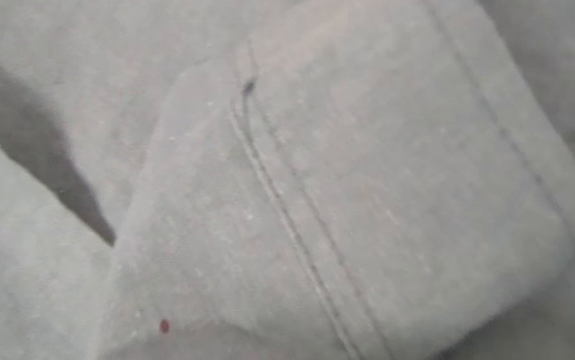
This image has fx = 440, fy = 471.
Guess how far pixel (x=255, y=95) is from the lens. Pixel (x=255, y=95) appears at a camera distance of 9.8 centimeters.
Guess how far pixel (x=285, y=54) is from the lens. Pixel (x=285, y=54) appears at a camera distance of 10.0 centimeters.
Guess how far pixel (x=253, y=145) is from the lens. Pixel (x=253, y=145) appears at a camera distance of 9.5 centimeters.
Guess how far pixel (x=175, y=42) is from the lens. Pixel (x=175, y=42) appears at a camera distance of 15.2 centimeters.
